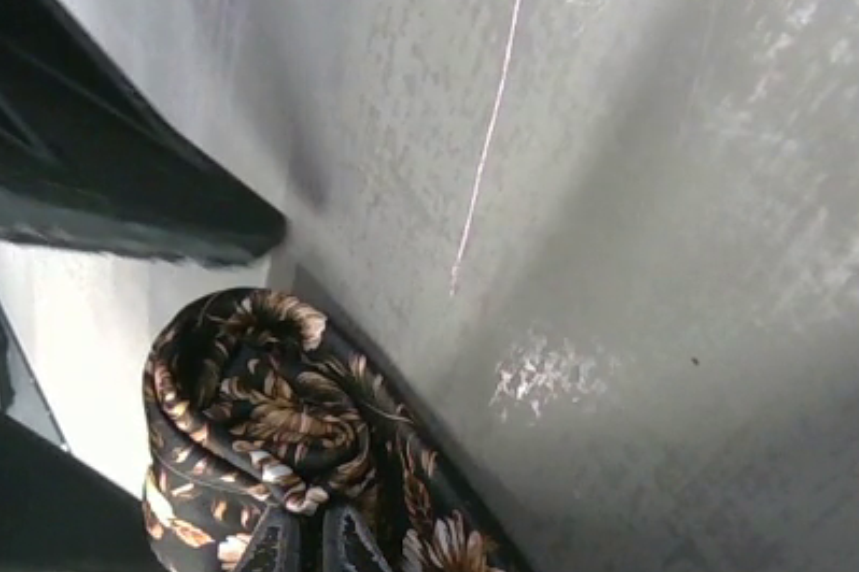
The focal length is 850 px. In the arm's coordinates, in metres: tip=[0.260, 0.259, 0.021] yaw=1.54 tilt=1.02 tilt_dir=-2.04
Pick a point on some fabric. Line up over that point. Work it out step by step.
Fabric: pixel (270, 413)
Spot straight below the gripper: (377, 496)
Gap right in the image ~ -0.007 m
Gap up in the image ~ 0.020 m
Image right, in the arm's axes = (cos(yaw), sin(yaw)) = (cos(1.54), sin(1.54)) = (0.031, 1.000)
Image up, in the arm's axes = (-sin(yaw), cos(yaw)) = (-1.000, 0.031)
Move = gap right * image right + gap up * image up = -0.007 * (0.031, 1.000) + 0.020 * (-1.000, 0.031) = (-0.020, -0.006) m
New position = tip + move = (0.260, 0.259) + (-0.020, -0.006) = (0.240, 0.253) m
Length of the move = sqrt((-0.020)**2 + (-0.006)**2) = 0.021 m
Lined up before the move (within 0.02 m)? 0.021 >= 0.02, so no
